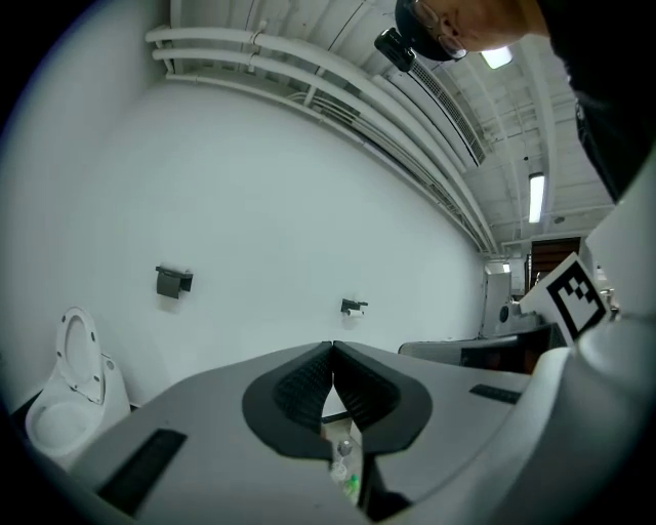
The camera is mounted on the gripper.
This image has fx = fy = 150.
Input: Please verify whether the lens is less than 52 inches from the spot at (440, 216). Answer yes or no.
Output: No
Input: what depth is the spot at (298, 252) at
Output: 95.5 centimetres
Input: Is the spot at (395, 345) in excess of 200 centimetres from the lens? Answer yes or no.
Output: No
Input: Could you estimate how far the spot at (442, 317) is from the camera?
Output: 176.0 centimetres
